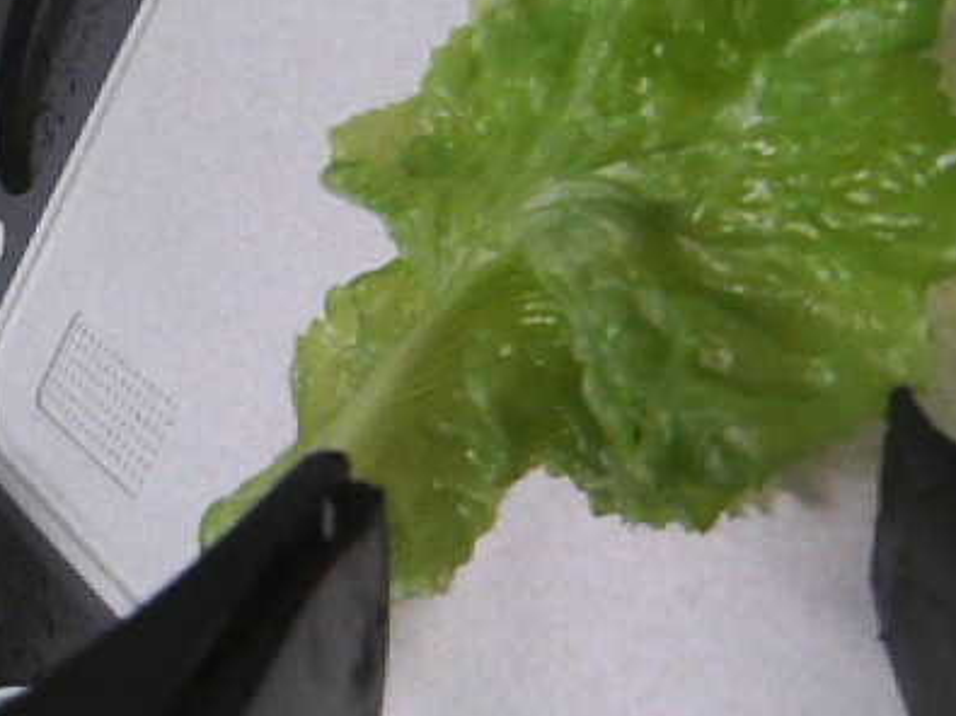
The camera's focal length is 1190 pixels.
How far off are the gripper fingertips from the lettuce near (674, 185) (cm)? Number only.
7.2

